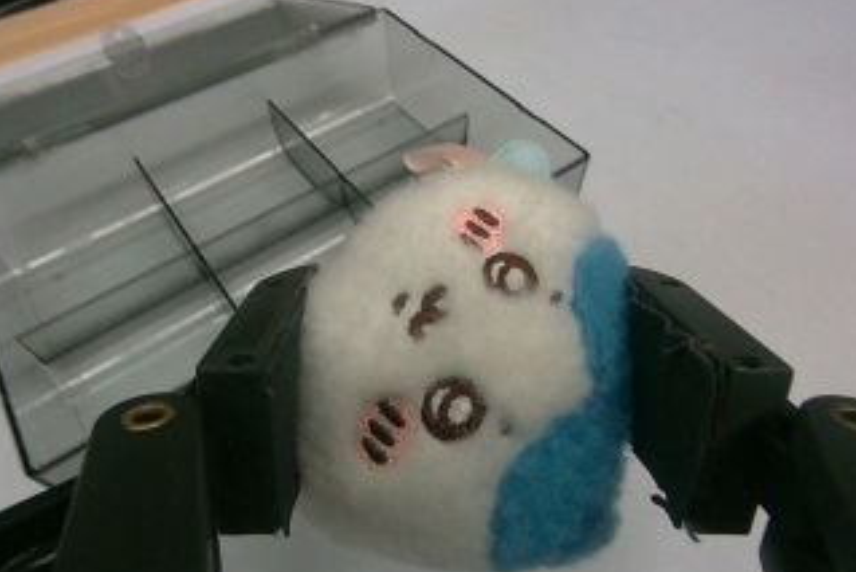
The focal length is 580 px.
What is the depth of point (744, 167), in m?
0.251
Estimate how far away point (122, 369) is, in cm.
19.6
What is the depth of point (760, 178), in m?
0.247
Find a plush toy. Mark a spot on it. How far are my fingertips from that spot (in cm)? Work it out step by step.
Where the fingertips would meet: at (460, 329), depth ≈ 11.4 cm
Plush toy: at (462, 377), depth ≈ 7.1 cm
Ahead = object depth - fingertip depth = 7.1 - 11.4 = -4.3 cm
Right of the fingertips ≈ -0.3 cm
Down from the fingertips ≈ 0.3 cm
Distance = √(ahead² + right² + down²) = √((-4.3)² + (-0.3)² + 0.3²) = 4.3 cm
